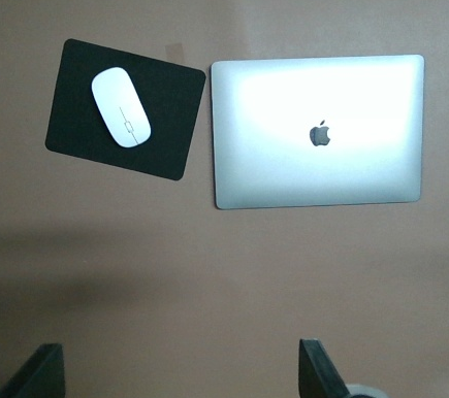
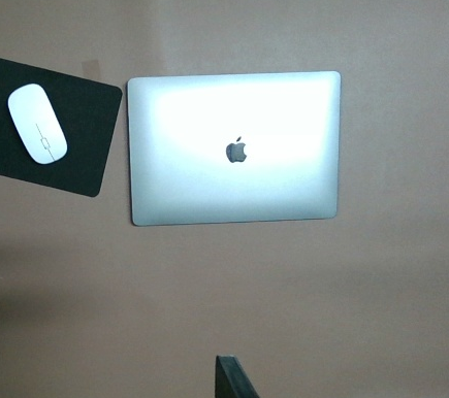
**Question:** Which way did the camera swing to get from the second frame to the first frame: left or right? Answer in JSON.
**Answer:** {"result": "left"}

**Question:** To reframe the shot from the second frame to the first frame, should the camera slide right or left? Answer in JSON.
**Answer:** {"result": "left"}

